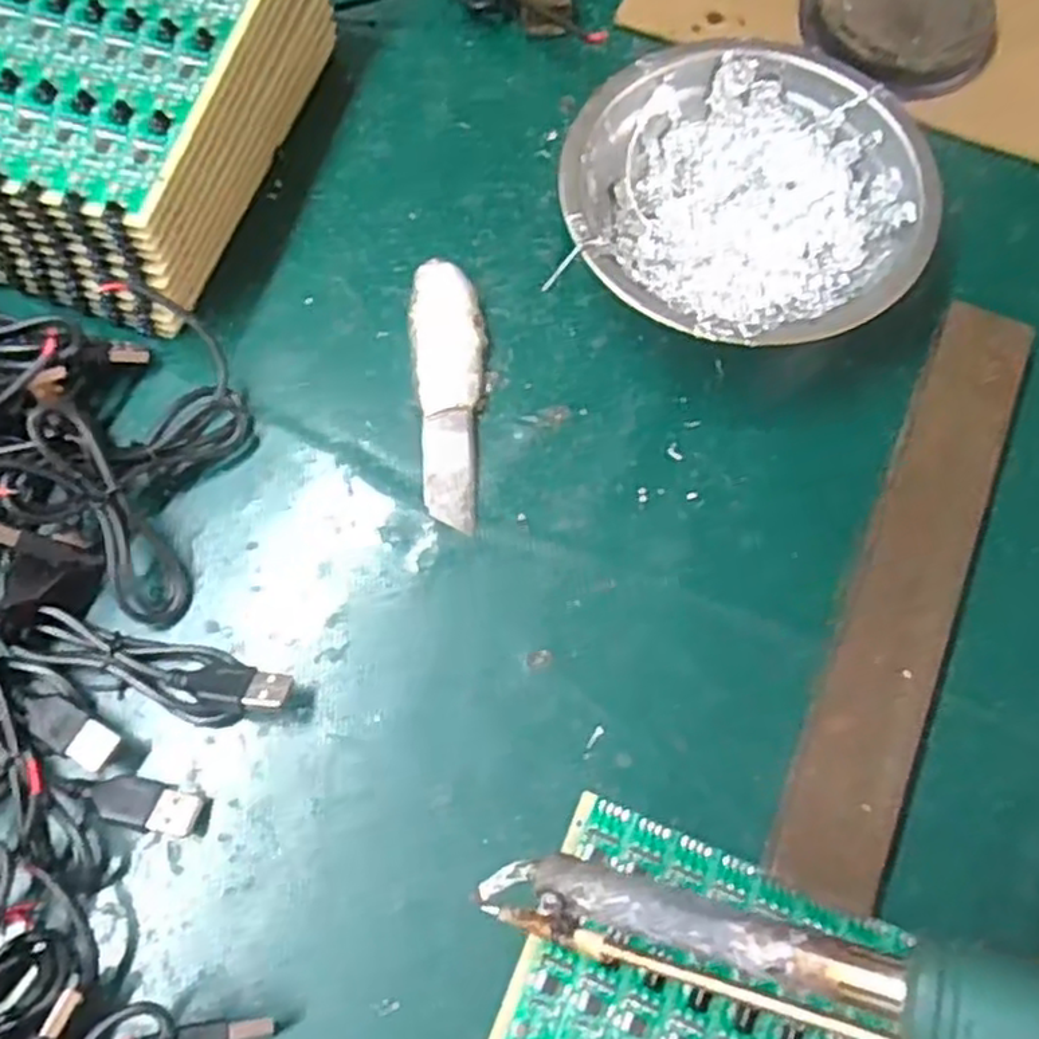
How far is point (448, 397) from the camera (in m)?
0.31
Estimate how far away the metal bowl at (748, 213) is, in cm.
31.6
